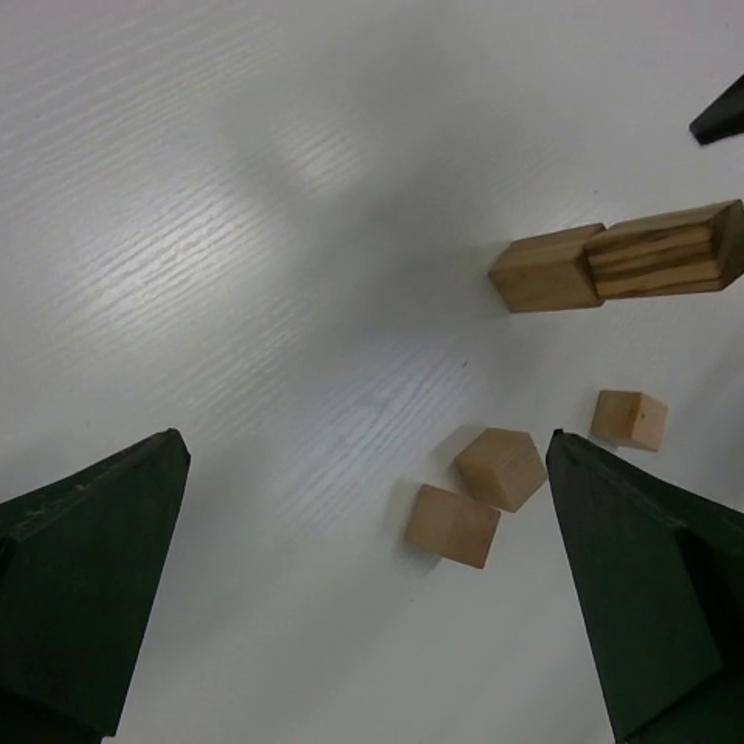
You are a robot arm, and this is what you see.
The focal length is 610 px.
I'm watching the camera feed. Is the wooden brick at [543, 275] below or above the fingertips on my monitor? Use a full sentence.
The wooden brick at [543, 275] appears above the fingertips in the image.
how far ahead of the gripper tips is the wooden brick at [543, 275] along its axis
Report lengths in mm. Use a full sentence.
Only counting the approach direction, the wooden brick at [543, 275] is forward of the fingertip plane by 147 millimetres.
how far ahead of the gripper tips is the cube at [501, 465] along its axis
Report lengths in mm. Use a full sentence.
Only counting the approach direction, the cube at [501, 465] is forward of the fingertip plane by 74 millimetres.
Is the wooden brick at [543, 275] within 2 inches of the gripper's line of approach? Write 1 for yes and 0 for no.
0
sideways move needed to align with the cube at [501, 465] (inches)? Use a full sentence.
The sideways correction needed to align the end effector with the cube at [501, 465] is 2.4 inches right.
